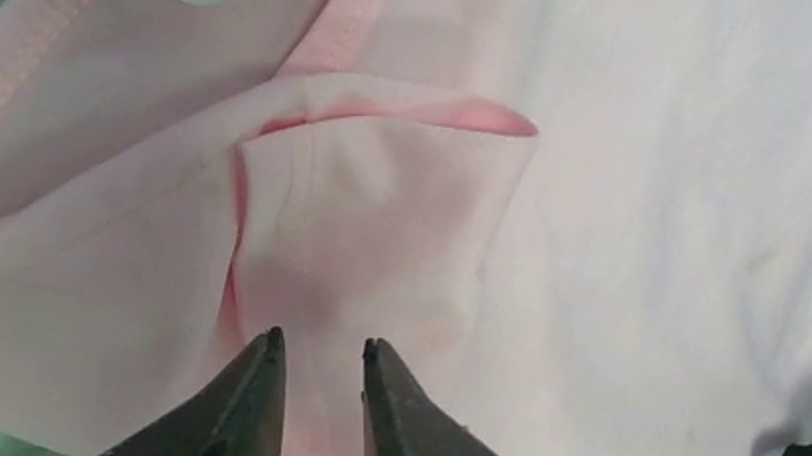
When the pink cloth at pixel <594, 111> is dragged toward the photo's centre, which side of it trails, right or left? -> Right
If the camera had to face away from the pink cloth at pixel <594, 111>, which way would it rotate, left or right? -> Left
